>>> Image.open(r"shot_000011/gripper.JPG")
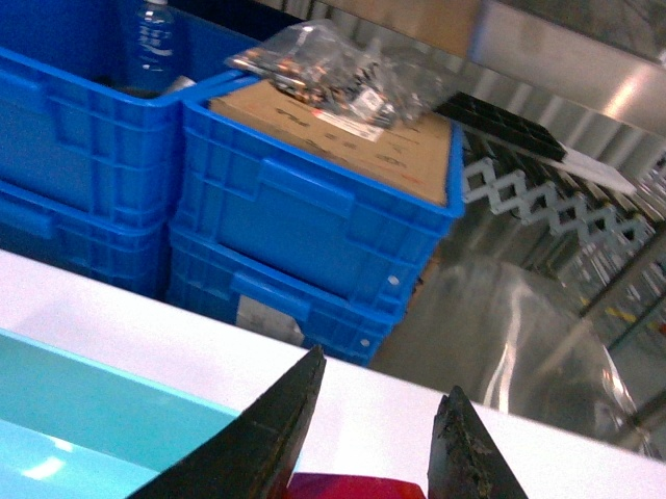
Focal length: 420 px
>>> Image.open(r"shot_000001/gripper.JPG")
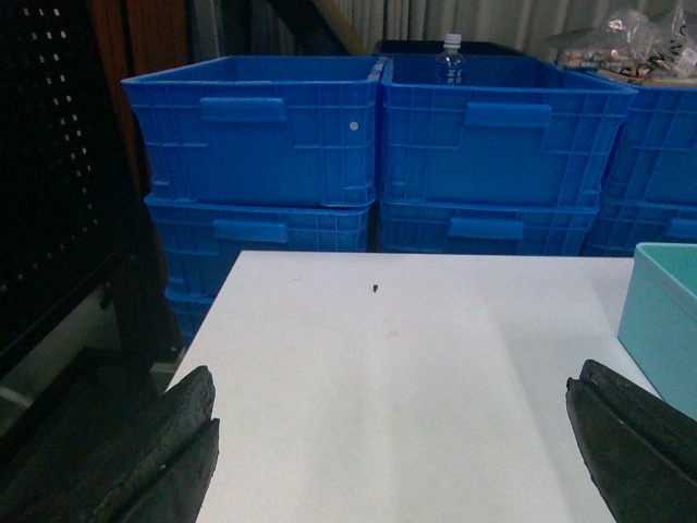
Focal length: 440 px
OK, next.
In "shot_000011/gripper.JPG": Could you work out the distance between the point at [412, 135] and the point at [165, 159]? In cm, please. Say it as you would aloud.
thirty-five centimetres
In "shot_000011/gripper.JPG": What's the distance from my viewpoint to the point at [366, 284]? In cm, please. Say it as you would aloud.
forty-eight centimetres
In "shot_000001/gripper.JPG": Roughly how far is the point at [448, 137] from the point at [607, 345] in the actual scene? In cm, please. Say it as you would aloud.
thirty-one centimetres
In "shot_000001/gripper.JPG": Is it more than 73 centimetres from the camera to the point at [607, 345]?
nope
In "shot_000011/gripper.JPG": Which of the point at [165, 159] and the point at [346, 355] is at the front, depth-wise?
the point at [165, 159]
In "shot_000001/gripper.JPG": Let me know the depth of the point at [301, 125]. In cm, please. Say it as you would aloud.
fifty-three centimetres
